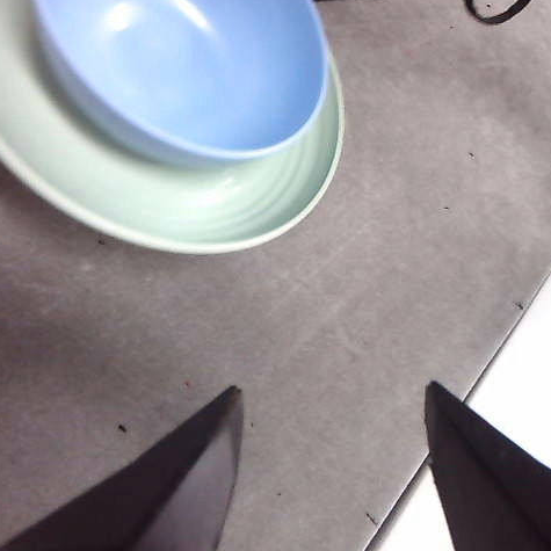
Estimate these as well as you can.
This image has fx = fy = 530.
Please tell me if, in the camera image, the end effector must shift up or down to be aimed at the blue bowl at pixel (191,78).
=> up
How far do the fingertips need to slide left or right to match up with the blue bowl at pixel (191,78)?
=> 91 mm to the left
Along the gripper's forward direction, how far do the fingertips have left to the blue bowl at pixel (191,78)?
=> 248 mm
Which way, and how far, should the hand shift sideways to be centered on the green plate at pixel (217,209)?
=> 78 mm to the left
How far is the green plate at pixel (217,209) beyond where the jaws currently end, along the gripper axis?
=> 229 mm
